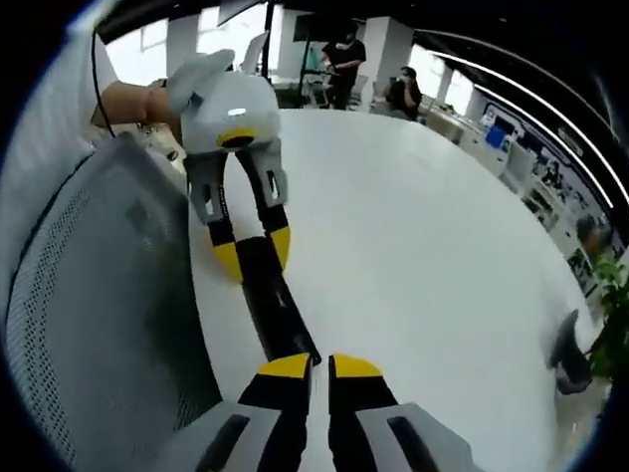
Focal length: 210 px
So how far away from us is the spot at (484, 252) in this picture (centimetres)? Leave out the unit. 29.1
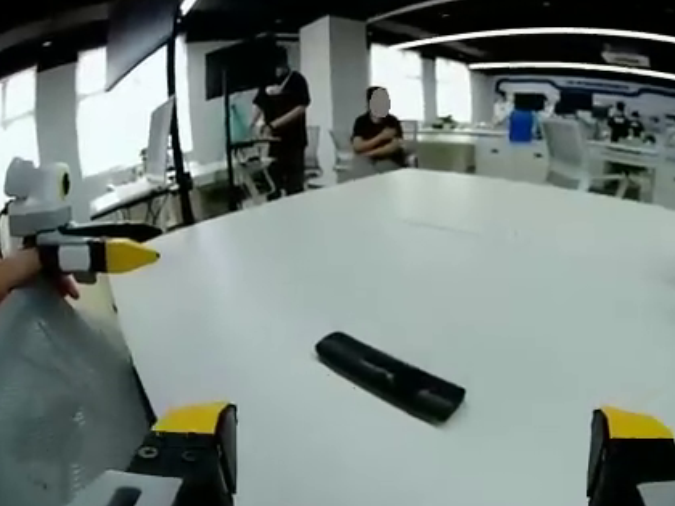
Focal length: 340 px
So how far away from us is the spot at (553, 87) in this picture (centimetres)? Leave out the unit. 423.4
